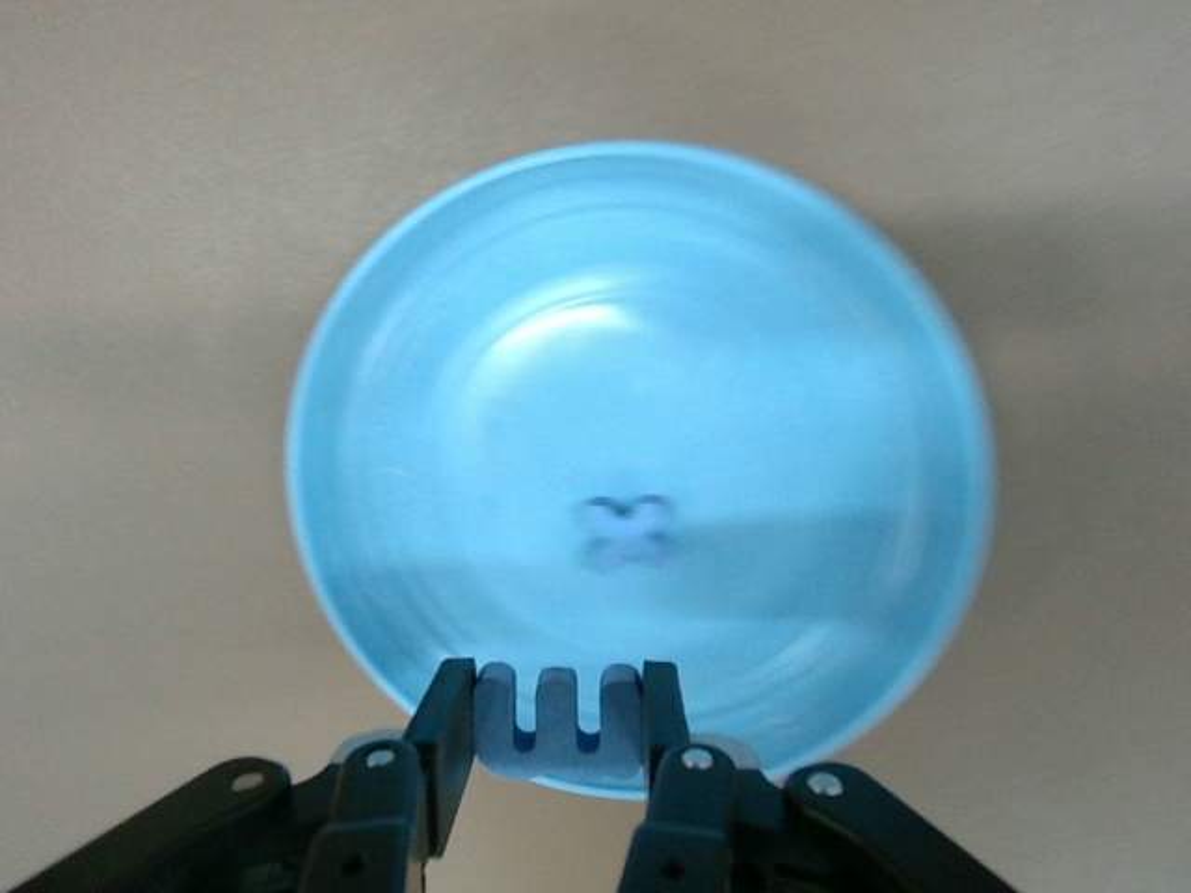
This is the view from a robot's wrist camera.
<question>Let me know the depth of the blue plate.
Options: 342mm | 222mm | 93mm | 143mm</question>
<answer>222mm</answer>
